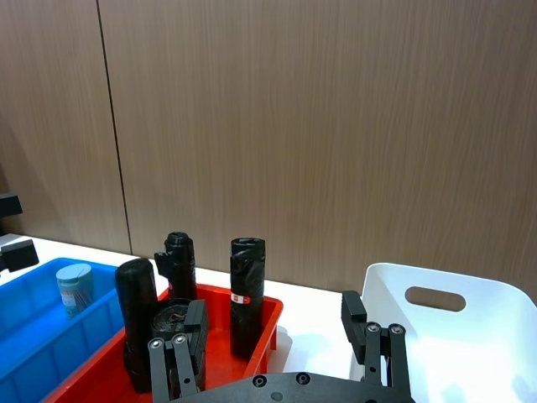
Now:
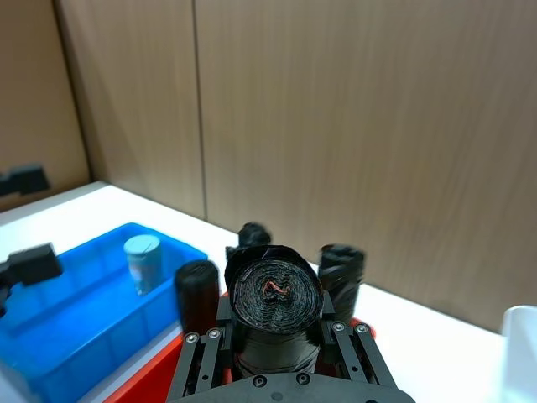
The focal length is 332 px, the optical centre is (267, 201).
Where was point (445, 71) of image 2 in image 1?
[305, 109]
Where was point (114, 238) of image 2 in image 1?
[42, 273]
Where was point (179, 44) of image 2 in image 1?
[96, 98]
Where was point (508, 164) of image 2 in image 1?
[356, 169]
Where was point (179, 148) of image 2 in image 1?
[101, 189]
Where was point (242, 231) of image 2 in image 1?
[167, 240]
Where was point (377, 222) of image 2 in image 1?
[279, 228]
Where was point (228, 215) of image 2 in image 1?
[153, 244]
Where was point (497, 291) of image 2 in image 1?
[370, 265]
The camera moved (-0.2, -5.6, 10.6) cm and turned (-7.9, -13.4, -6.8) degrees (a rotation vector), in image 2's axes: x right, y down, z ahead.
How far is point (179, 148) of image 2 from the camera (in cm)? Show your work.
Match in image 1: (101, 189)
Lens distortion: small
Corrected for the turn = (101, 189) rotated by (7.9, 13.4, 6.8) degrees = (192, 131)
Disparity in y = 131 - 148 = -17 px
Pixels from centre = 131 - 201 = -70 px
Depth = (focal length * move down - pixels from centre * move ahead) / disparity = (332 * (-5.6) - (-70) * 10.6) / (-17) = (-1859.2 - (-742)) / (-17) = -1117.2 / (-17) = 65.7 cm
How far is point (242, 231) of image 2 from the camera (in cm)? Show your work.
Match in image 1: (167, 240)
Lens distortion: small
Corrected for the turn = (167, 240) rotated by (7.9, 13.4, 6.8) degrees = (247, 186)
Disparity in y = 186 - 231 = -45 px
Pixels from centre = 186 - 201 = -15 px
Depth = (focal length * move down - pixels from centre * move ahead) / disparity = (332 * (-5.6) - (-15) * 10.6) / (-45) = (-1859.2 - (-159)) / (-45) = -1700.2 / (-45) = 37.8 cm
